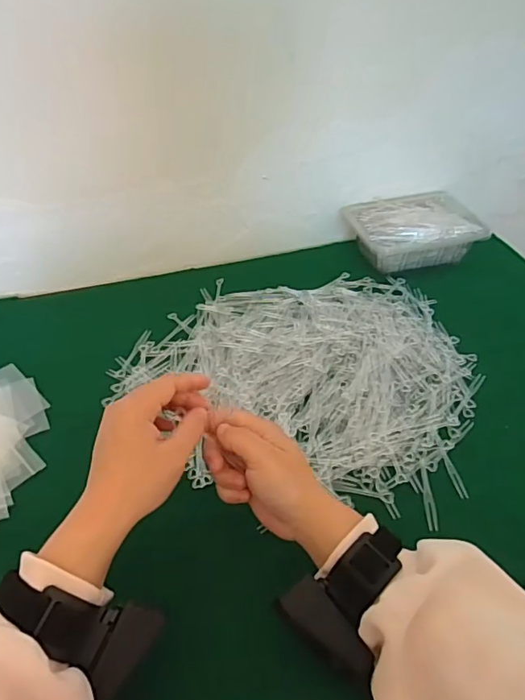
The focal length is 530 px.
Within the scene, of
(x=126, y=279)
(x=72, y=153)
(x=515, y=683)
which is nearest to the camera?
(x=515, y=683)

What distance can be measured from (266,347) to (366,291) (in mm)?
179

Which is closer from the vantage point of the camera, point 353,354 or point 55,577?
point 55,577

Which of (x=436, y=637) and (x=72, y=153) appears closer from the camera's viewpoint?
(x=436, y=637)

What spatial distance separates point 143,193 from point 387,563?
0.56 metres

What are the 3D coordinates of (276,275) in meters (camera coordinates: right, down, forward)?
(0.020, -0.104, 0.754)

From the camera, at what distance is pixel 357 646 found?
35.0 cm

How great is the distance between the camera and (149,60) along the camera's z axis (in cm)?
64.7

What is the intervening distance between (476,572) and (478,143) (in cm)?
66.1

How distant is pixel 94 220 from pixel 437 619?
0.62 meters

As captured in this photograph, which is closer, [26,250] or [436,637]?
[436,637]

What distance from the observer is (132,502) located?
1.201ft

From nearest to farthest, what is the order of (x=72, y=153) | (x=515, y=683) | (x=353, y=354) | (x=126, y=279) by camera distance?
(x=515, y=683), (x=353, y=354), (x=72, y=153), (x=126, y=279)

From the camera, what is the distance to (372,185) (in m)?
0.77

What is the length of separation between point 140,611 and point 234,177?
0.56 meters

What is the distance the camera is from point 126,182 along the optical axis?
711 mm

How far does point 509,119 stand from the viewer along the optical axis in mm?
778

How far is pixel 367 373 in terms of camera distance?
58.6cm

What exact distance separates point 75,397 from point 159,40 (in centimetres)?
42.2

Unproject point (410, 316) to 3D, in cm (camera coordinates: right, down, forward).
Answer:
(18.5, -4.1, 66.3)

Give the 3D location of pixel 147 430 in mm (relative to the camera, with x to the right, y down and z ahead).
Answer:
(-81, 57, 377)

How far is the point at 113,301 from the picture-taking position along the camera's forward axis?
732mm

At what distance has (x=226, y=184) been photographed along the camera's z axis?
0.73 meters
